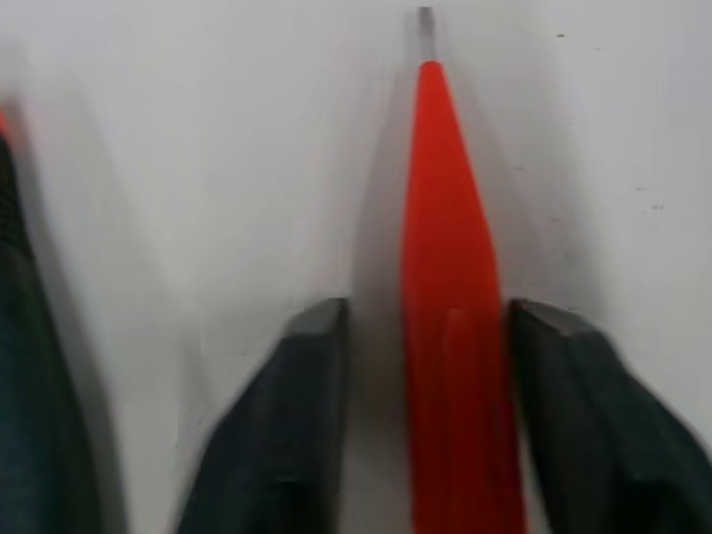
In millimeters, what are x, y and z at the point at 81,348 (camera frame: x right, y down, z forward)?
(-49, 14, 102)

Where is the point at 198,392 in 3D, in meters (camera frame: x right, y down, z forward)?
(-0.027, 0.022, 0.099)

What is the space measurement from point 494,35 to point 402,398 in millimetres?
77

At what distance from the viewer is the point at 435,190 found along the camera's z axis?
0.105m

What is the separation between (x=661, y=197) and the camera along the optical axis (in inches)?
4.23

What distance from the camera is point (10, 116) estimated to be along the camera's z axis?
0.379 ft

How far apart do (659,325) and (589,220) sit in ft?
0.076

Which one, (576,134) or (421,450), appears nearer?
(421,450)

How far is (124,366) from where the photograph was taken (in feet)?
0.330

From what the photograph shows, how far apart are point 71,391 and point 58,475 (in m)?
0.014

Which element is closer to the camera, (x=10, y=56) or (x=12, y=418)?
(x=12, y=418)

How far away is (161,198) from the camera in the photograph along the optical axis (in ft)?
0.360

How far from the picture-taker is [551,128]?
112 mm

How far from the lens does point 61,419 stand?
88 millimetres

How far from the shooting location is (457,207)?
10.3 cm

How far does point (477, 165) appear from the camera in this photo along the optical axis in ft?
0.359

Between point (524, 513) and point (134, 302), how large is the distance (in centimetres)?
7.6

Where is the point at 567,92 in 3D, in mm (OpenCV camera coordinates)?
(43, -35, 114)

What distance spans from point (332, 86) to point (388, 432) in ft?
0.224

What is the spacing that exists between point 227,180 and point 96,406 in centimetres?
4.7

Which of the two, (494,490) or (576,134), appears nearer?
(494,490)
